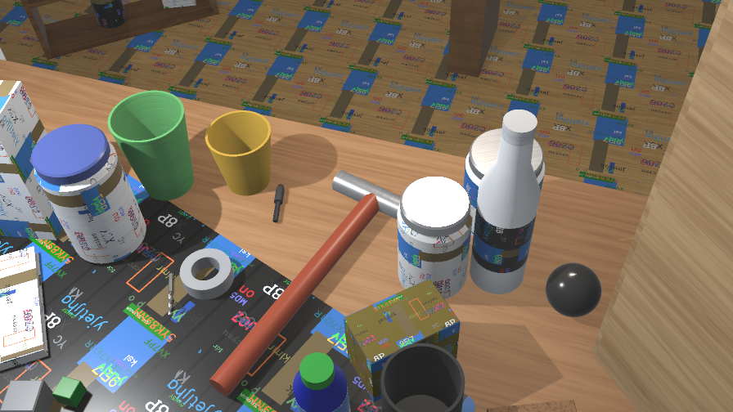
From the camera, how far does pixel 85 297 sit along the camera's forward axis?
85.1 cm

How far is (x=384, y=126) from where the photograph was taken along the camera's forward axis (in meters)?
2.044

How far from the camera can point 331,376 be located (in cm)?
66.4

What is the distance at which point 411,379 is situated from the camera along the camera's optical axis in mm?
728

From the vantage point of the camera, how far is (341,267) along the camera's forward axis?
86.3 cm

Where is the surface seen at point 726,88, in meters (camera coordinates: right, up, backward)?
(0.227, 0.074, -0.480)

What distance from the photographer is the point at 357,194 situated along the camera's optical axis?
2.978 ft

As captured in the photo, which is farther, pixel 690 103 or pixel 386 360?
pixel 386 360

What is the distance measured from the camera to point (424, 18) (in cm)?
234.6

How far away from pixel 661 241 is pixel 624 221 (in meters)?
0.297

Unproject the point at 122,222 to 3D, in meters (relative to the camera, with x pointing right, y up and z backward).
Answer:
(-0.271, -0.019, -0.844)

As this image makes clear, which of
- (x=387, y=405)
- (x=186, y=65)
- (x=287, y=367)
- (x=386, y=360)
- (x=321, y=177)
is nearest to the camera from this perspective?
(x=387, y=405)

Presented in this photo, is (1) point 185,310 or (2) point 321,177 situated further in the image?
(2) point 321,177

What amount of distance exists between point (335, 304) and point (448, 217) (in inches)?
6.89

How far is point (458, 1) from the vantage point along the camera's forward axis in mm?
1985

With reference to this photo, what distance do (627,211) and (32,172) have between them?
2.240 feet

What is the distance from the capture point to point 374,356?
701 millimetres

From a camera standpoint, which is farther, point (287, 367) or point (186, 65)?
point (186, 65)

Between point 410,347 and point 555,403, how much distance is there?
0.138m

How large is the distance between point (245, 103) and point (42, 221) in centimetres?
128.5

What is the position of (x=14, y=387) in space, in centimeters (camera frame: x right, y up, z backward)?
(-34.4, -17.8, -74.4)

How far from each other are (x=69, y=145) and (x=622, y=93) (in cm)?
166.5

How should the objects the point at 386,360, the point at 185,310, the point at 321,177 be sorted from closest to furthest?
the point at 386,360, the point at 185,310, the point at 321,177
